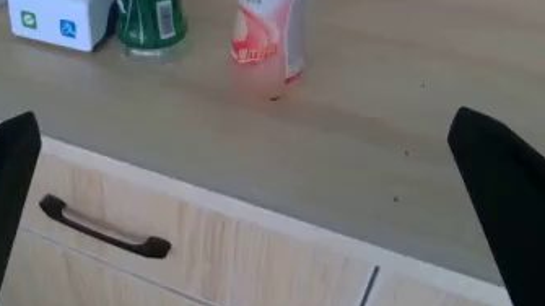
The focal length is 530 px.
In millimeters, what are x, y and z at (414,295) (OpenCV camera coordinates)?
(105, 108, 418)

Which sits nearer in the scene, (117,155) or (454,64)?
(117,155)

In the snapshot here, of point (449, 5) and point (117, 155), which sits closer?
point (117, 155)

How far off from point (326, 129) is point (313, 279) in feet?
0.42

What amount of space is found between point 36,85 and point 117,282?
219 mm

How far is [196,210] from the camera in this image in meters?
0.42

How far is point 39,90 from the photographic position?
468 mm

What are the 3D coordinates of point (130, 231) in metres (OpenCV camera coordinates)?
(-0.128, 0.071, 0.469)

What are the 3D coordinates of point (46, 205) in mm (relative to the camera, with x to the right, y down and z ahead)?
(-209, 49, 472)

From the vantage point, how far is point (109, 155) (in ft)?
1.36

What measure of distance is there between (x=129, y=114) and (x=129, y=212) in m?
0.09

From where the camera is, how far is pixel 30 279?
626mm

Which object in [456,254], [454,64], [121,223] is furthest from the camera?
[454,64]

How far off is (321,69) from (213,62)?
10.6 centimetres

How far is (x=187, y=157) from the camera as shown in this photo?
0.42 m

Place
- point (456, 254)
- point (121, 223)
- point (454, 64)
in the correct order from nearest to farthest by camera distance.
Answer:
1. point (456, 254)
2. point (121, 223)
3. point (454, 64)

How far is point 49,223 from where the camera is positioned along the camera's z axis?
1.681ft

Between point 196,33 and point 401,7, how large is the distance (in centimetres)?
24.7

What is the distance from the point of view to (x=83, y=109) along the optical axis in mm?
454

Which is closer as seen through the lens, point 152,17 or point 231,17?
point 152,17

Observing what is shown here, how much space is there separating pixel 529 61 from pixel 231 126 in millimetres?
330

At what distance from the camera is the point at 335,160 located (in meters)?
0.44

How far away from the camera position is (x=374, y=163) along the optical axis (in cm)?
44.6
